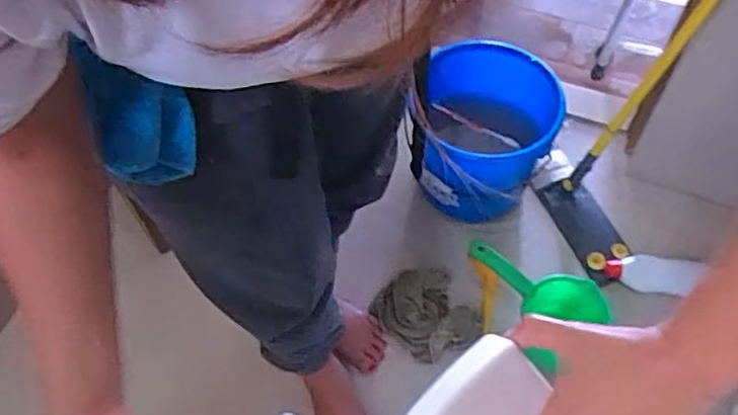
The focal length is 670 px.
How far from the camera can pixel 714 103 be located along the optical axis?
124.5 centimetres

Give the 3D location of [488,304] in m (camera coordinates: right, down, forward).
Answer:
(0.206, 0.167, 1.161)

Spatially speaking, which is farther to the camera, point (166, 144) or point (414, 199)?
point (414, 199)

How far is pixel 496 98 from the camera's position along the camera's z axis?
1.234 metres

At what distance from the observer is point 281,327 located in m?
0.716

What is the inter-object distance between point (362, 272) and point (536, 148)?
368 mm

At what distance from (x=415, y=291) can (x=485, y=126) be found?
0.330 metres

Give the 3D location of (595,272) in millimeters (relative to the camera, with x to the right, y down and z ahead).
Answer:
(402, 116, 1193)

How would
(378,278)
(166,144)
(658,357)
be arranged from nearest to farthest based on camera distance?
(658,357)
(166,144)
(378,278)

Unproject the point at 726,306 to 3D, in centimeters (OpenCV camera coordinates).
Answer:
(19.4, 5.4, 36.4)

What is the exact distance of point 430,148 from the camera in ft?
3.834

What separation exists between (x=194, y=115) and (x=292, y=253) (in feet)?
0.727

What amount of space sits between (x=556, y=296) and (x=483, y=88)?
0.409 metres

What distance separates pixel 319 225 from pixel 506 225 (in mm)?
615

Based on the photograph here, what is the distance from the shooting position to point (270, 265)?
67.7 centimetres

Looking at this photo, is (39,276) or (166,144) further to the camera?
(166,144)

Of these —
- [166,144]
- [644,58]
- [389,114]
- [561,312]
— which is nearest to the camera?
[166,144]

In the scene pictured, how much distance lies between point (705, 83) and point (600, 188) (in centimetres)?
26.8

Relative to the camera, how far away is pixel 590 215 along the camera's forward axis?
4.082 feet

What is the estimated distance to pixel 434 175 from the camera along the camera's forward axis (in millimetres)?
1173

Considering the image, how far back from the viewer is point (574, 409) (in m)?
0.392

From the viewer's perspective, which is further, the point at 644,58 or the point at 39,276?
the point at 644,58

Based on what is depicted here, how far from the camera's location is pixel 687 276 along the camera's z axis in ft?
3.689
